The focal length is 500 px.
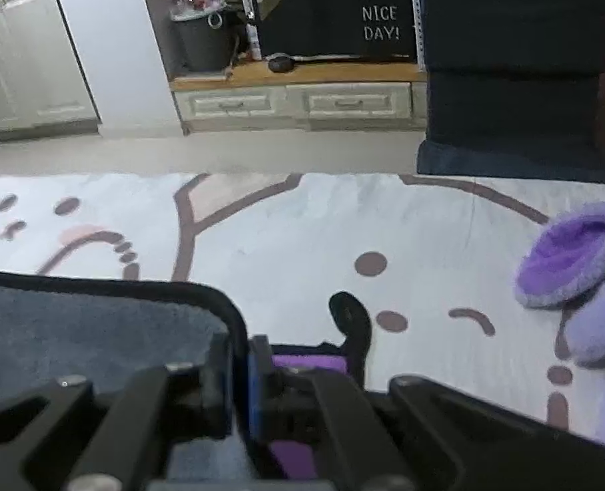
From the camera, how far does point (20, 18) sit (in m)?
1.832

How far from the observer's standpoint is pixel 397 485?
5.9 centimetres

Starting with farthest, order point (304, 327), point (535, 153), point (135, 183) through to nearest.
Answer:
1. point (535, 153)
2. point (135, 183)
3. point (304, 327)

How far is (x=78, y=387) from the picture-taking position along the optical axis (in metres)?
0.082

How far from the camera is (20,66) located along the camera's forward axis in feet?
6.667

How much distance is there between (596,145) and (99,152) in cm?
196.7

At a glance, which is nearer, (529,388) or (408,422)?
(408,422)

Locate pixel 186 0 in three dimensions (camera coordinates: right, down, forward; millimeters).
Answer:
(-454, -1011, 1821)

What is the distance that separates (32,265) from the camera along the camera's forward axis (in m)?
0.330

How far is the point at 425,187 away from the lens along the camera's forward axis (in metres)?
0.340

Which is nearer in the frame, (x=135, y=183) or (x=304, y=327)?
(x=304, y=327)

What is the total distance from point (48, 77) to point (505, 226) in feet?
7.696

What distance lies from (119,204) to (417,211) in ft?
0.746

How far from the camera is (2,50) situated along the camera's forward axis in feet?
6.468

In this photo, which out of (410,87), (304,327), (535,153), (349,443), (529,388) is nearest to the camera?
(349,443)

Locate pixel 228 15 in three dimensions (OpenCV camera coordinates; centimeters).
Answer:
(-28.5, -94.9, 187.4)

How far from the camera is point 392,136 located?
1.829 m

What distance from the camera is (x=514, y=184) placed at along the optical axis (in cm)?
33.0

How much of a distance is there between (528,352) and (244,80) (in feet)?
5.943

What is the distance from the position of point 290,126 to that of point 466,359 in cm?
181.0

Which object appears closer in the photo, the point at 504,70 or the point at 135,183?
the point at 135,183

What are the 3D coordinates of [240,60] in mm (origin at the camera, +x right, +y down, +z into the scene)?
(-248, -780, 1982)

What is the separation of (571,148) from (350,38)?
1092mm
